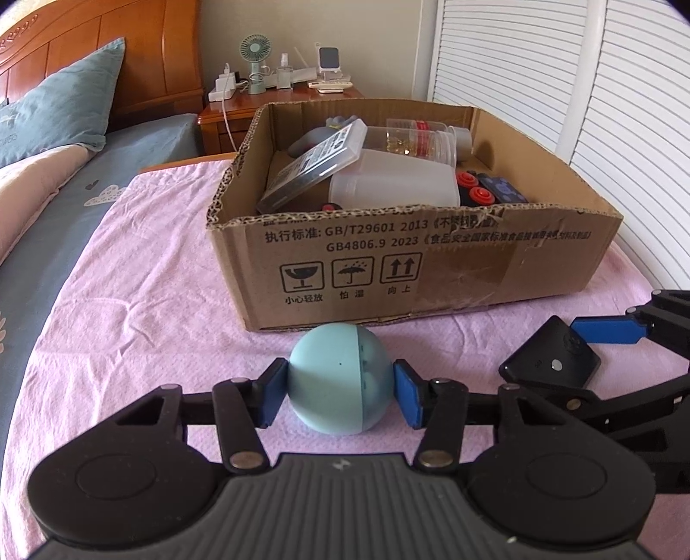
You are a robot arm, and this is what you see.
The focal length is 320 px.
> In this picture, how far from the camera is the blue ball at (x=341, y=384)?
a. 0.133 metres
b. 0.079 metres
a
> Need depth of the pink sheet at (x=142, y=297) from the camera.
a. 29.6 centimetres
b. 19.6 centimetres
b
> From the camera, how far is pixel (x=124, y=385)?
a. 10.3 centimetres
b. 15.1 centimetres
b
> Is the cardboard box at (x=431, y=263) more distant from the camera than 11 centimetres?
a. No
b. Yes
b
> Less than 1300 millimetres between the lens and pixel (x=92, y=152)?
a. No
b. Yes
b
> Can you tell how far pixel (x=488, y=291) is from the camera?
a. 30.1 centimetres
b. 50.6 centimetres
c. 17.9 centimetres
c
